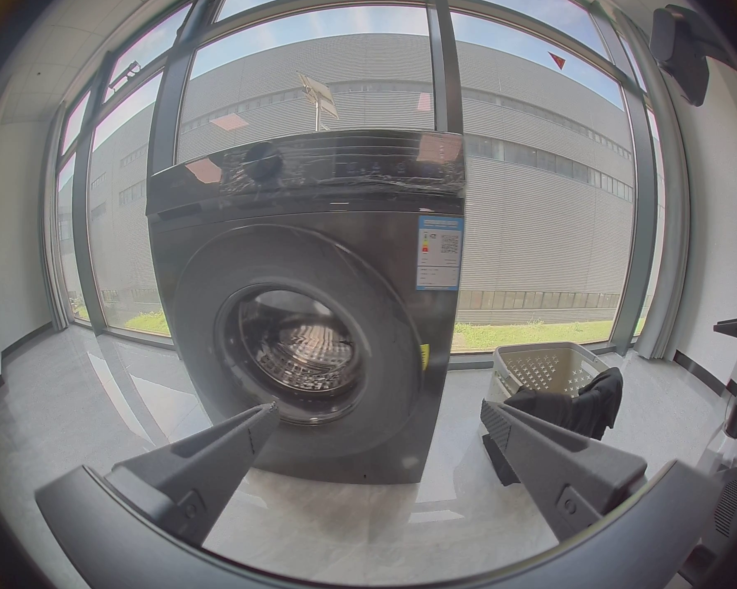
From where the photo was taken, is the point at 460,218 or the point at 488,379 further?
the point at 488,379

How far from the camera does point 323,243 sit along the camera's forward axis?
30.1 centimetres

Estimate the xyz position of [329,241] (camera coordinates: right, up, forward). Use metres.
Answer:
(-0.056, 0.075, 0.299)

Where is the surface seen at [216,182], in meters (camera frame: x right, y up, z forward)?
(-0.244, 0.179, 0.278)

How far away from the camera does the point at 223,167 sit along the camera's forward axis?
10.82 inches

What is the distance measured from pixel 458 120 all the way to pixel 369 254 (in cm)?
77.6

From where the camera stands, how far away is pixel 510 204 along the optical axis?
86.1 cm

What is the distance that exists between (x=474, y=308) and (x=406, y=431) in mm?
807

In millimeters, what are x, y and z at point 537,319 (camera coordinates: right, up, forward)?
(970, -142, 1032)

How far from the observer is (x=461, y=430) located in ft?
2.246

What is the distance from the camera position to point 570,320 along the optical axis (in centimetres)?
102.4

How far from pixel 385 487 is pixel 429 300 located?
59.0 centimetres

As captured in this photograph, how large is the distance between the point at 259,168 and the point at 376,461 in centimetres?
65.5

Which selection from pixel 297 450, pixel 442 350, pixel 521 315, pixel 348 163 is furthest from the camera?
pixel 521 315

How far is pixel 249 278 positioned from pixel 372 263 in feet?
0.656

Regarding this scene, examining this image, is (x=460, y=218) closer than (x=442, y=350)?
Yes

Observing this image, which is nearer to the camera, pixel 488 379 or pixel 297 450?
pixel 297 450

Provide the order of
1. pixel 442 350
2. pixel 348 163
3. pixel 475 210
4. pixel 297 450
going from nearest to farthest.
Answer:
pixel 348 163, pixel 442 350, pixel 297 450, pixel 475 210

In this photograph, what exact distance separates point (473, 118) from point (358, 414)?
1.224 meters

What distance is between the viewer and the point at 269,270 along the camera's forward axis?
31.6 cm

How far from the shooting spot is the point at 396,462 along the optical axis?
45.5cm

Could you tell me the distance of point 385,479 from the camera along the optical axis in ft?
1.587

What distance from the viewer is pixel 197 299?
0.326 m
